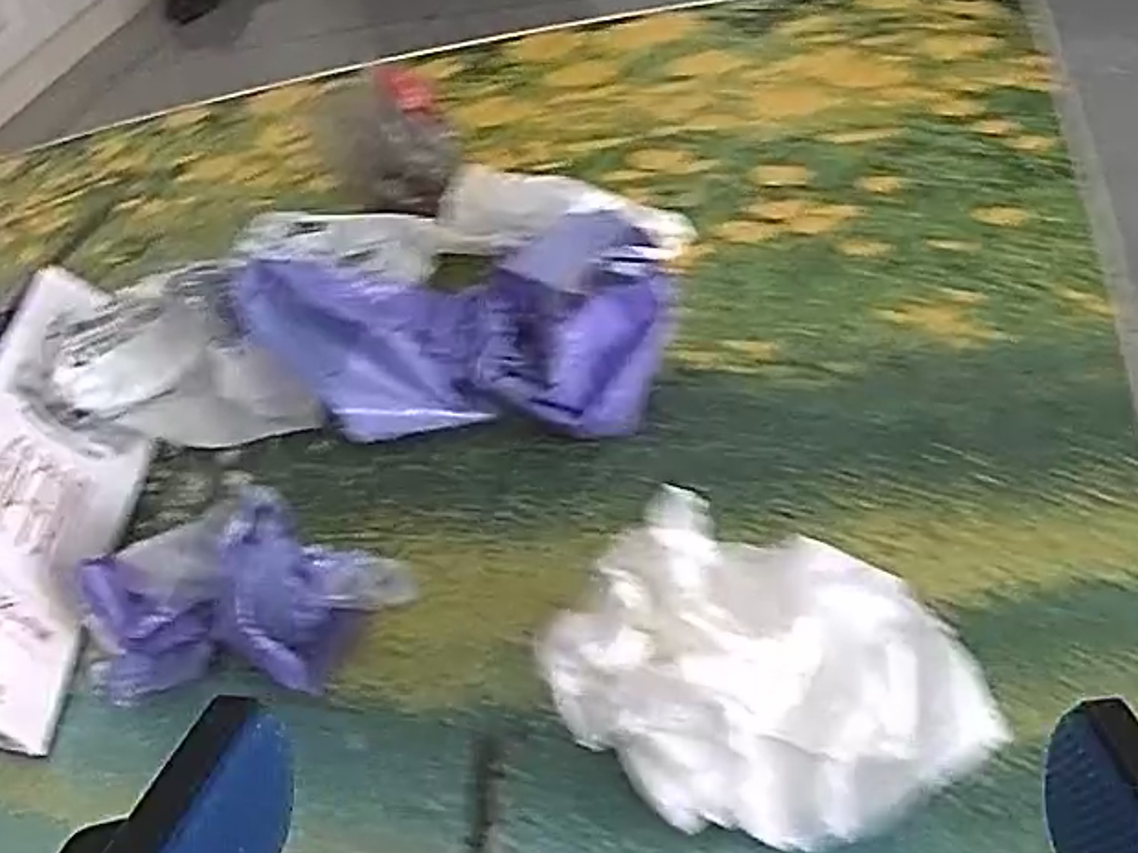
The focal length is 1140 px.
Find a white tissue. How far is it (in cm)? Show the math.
Location: (784, 697)
Edges: (612, 543), (902, 809)
Size in the image = √((902 - 612)² + (809 - 543)²) = 394 px
True size ≈ 6.6 cm
Distance from the camera = focal length · true size / size in the image = 1140 · 6.6 / 394 = 19.1 cm
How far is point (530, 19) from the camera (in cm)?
168.4
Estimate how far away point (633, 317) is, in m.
0.250
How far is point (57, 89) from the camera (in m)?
2.136
